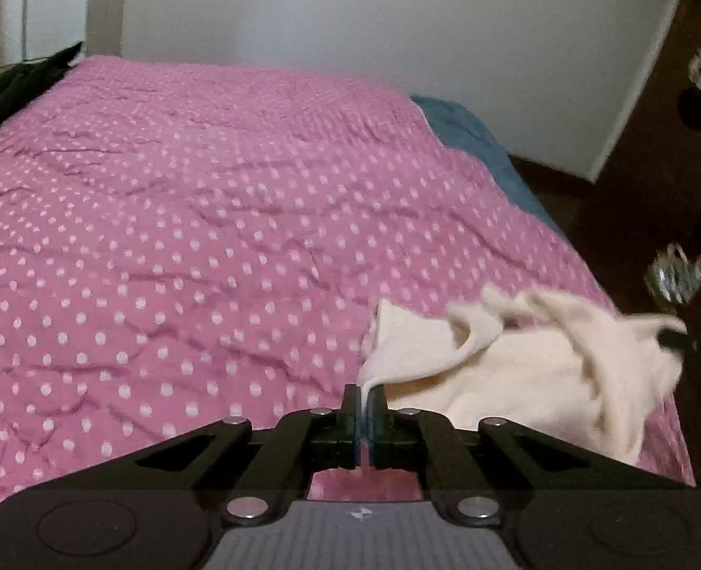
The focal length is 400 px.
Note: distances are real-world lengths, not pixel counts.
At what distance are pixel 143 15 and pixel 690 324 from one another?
9.888 feet

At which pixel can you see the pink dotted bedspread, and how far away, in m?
(174,243), 0.347 m

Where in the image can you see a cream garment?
(520, 366)

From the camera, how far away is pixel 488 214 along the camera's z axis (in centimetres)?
50.6

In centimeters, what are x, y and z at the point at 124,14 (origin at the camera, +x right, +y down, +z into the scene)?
(-117.5, -140.4, 142.5)

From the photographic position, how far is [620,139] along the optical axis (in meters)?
2.215

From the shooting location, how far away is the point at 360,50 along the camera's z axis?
183.4cm

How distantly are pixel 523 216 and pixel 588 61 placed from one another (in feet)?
7.198

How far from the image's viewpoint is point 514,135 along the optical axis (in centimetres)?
228.6

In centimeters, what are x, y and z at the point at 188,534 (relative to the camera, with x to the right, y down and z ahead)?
(-2.6, 3.8, 4.9)

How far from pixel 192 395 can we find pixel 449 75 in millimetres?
2238

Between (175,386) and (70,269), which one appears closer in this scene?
(175,386)

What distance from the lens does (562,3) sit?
161.9 cm

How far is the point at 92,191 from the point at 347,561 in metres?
0.519

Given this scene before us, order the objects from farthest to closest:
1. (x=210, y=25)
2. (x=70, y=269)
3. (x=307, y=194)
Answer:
(x=210, y=25), (x=307, y=194), (x=70, y=269)

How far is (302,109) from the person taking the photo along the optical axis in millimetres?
798

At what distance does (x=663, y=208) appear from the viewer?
1.843 metres

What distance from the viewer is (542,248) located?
524 millimetres

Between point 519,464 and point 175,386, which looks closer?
point 519,464
